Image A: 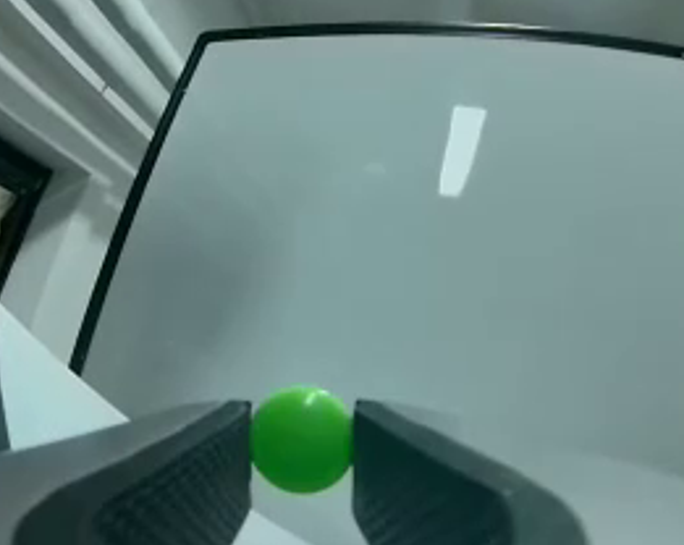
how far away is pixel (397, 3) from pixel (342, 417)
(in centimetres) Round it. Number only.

236

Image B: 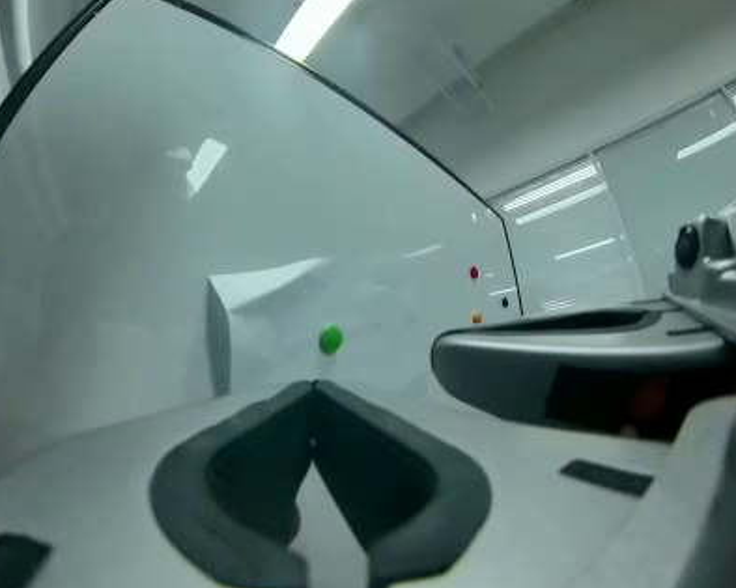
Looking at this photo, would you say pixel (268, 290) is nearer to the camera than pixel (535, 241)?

Yes

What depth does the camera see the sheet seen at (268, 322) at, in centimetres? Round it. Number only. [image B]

24

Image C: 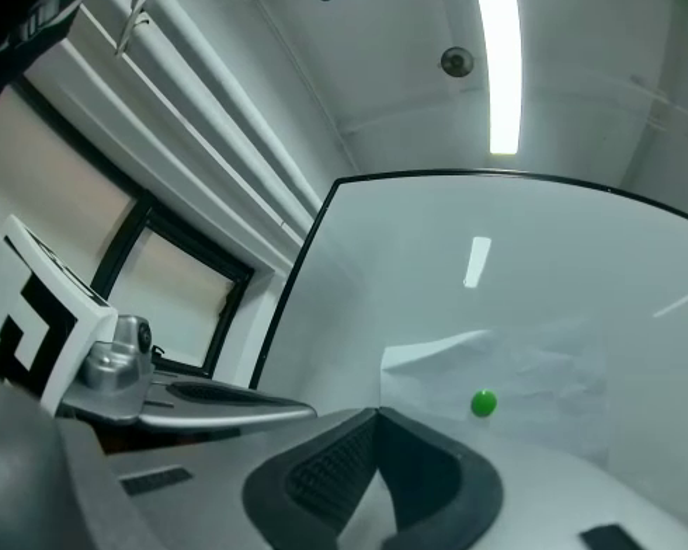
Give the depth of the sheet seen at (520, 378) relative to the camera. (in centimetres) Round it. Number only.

18

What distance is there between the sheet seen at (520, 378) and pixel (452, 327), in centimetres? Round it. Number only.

11

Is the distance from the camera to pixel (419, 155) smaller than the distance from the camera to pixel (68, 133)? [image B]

No

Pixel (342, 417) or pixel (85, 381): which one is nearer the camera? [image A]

pixel (342, 417)

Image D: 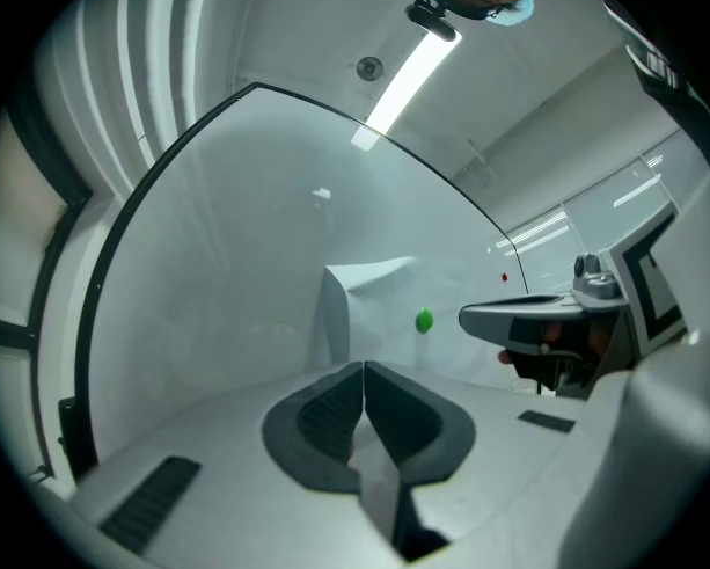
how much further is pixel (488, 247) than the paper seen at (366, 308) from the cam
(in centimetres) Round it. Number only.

29

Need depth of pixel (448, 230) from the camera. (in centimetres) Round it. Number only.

34

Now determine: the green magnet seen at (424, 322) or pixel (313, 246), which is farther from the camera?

green magnet seen at (424, 322)

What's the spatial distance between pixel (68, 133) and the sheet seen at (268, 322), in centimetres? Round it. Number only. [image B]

25

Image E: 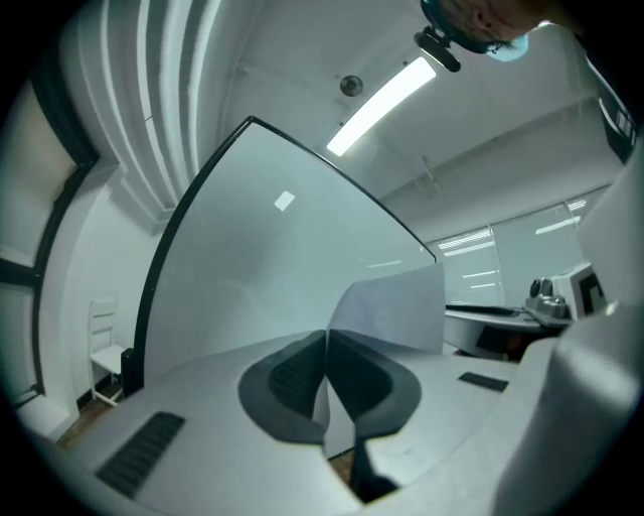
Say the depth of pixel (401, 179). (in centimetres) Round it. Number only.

206

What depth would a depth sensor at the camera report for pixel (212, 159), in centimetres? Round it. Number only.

23

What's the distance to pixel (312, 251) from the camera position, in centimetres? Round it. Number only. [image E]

34

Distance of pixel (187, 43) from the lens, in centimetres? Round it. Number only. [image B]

22

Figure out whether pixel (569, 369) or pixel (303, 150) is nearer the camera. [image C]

pixel (569, 369)

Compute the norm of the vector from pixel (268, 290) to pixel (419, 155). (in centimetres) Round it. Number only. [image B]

50

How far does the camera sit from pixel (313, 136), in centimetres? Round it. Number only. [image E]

164

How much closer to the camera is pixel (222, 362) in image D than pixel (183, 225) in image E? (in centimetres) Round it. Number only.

8

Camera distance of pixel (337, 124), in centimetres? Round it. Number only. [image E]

144

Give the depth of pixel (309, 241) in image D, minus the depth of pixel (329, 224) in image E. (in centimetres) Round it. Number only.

-20

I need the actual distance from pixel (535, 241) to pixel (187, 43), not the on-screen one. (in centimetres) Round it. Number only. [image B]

216

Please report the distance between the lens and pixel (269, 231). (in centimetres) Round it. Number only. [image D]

16

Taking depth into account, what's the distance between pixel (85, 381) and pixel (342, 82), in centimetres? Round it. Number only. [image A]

43

